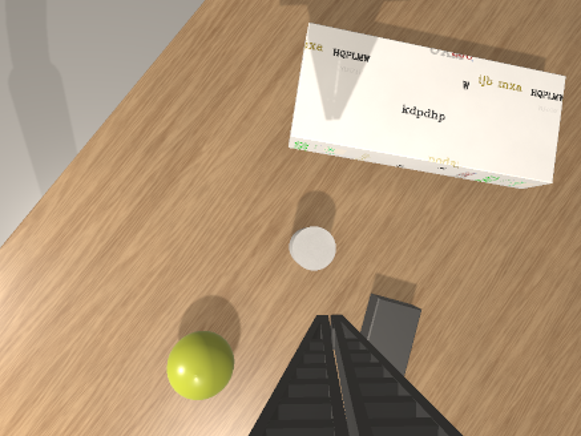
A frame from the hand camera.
### Depth to the ball located at <200, 364>, please. Tell me briefly.
Looks like 30.8 cm.

### Does the spot at <111, 434> lie beyond 10 cm of the camera? Yes or no?
yes

### Depth check: is the spot at <543, 13> in front of the cylinder located at <313, 247> from the camera's point of view? Yes or no?
no

### Using depth, how far is the spot at <537, 323> from the ball located at <200, 364>? Tell me briefly.
roughly 33.7 cm

### Using depth, how far is the spot at <9, 279> from the spot at <565, 435>? Tell me briefly.
Approximately 56.4 cm.

